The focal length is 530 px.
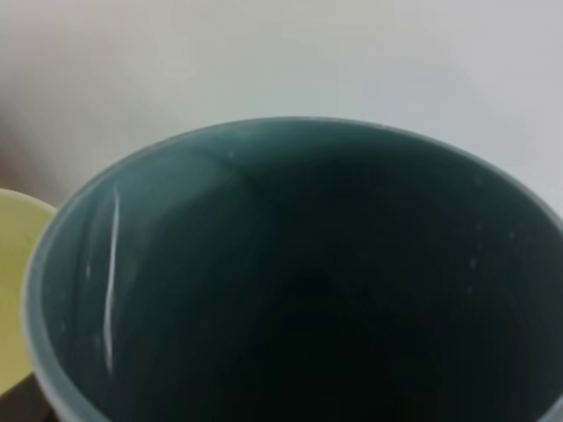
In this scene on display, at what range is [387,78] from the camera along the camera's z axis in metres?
0.293

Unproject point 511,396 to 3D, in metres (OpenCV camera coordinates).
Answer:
(0.046, 0.036, 0.107)

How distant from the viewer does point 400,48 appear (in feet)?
0.922

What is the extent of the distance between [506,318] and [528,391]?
0.047 ft

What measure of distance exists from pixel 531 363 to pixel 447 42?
21.3 centimetres

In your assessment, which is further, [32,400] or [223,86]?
[223,86]

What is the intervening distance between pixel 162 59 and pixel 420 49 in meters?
0.152

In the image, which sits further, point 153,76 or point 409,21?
point 153,76

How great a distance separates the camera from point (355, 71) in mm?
296

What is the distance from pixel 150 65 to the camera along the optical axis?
0.328 metres

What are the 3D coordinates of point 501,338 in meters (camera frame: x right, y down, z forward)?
(0.046, 0.025, 0.110)

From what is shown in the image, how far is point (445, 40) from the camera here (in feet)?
0.896

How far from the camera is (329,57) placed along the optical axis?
0.296 meters

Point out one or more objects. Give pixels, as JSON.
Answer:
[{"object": "teal cup", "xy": [290, 291]}, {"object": "green cup", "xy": [290, 264]}]

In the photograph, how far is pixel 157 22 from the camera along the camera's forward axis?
31.4cm

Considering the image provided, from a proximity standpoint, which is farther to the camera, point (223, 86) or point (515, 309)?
point (223, 86)

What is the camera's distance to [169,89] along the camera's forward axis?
334mm

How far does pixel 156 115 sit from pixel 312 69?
10.7 centimetres
